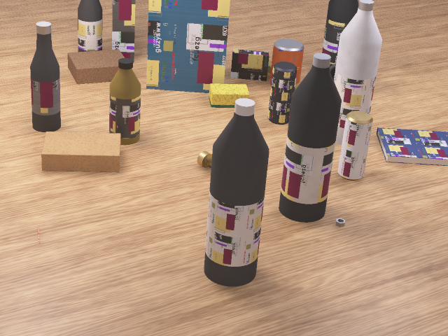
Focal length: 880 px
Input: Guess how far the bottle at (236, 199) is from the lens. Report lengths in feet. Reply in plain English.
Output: From where the picture was taken, the bottle at (236, 199) is about 4.5 ft away.
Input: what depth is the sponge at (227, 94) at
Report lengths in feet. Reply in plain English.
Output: In this image, the depth of the sponge at (227, 94) is roughly 6.6 ft.
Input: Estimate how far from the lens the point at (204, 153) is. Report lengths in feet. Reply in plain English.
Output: In this image, the depth of the point at (204, 153) is roughly 5.8 ft.
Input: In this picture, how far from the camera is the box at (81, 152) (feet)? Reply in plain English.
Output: The box at (81, 152) sits 5.7 ft from the camera.
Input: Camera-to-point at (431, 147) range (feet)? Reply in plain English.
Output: From where the picture was taken, the point at (431, 147) is about 6.2 ft away.
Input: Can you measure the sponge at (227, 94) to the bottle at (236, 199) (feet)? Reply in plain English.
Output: As the crow flies, the sponge at (227, 94) to the bottle at (236, 199) is 2.3 ft.
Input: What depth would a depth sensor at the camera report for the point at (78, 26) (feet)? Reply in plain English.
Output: The point at (78, 26) is at a depth of 7.1 ft.
